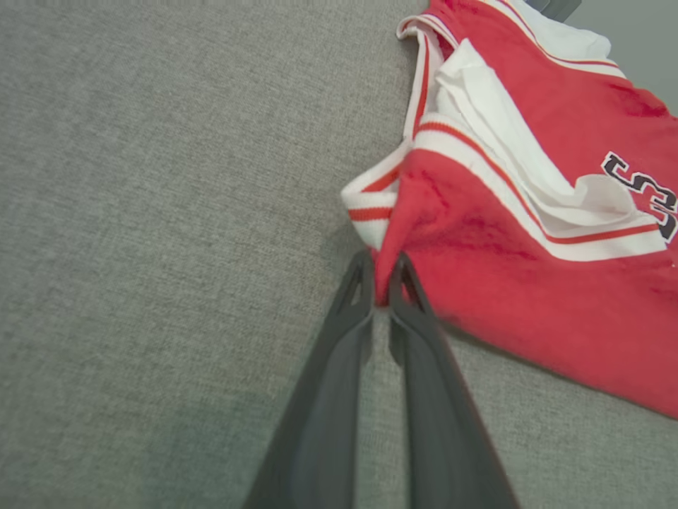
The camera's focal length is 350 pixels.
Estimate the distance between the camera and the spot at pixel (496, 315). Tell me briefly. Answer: About 13.3 centimeters from the camera.
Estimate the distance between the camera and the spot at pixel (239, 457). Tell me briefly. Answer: About 10.8 centimeters from the camera.
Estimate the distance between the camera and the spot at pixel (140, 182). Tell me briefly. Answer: About 12.3 centimeters from the camera.
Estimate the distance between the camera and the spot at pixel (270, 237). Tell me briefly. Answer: About 12.8 centimeters from the camera.
